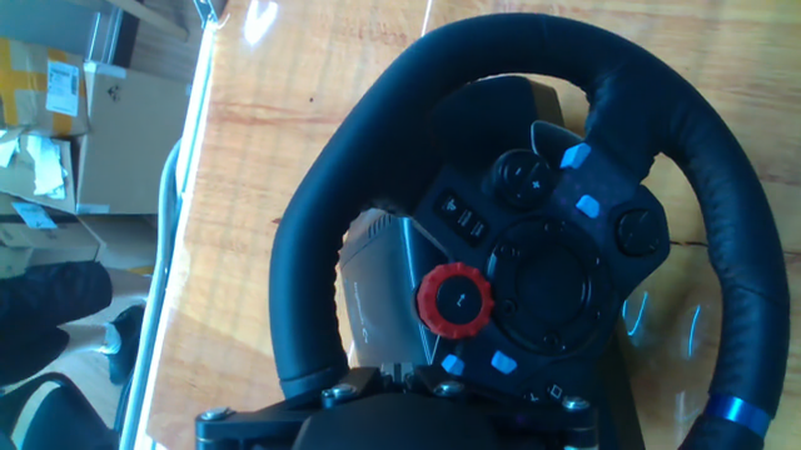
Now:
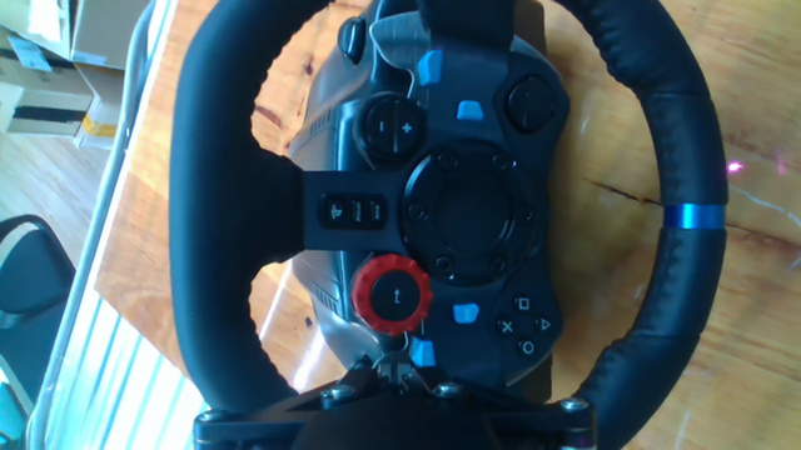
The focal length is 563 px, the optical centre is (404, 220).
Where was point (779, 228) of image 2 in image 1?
out of view
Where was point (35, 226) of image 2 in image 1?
[58, 384]
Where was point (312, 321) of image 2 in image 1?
hidden
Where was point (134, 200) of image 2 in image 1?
[180, 336]
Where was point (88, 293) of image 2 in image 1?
[140, 439]
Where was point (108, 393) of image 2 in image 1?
out of view
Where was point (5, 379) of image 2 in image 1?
out of view
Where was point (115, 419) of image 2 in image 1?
out of view
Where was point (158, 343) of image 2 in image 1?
out of view
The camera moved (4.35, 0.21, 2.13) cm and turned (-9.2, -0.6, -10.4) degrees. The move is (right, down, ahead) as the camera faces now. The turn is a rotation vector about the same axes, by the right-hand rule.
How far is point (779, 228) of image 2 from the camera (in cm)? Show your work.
Same point in image 1: out of view, so can't triangulate
Depth ≈ 34.1 cm
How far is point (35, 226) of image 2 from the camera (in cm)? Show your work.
Same point in image 1: (58, 384)
Lens distortion: small
With the camera's turn undone = (58, 384) rotated by (9.2, 0.6, 10.4) degrees = (59, 228)
Shift in x = 59 − 35 = 24 px
Pixels from centre = 59 − 404 = -345 px
Depth = (focal length × move right − pixels from centre × move ahead) ÷ shift = (563 × 4.35 − (-345) × 2.13) ÷ 24 = (2449.05 − (-734.85)) ÷ 24 = 3183.9 ÷ 24 = 132.7 cm
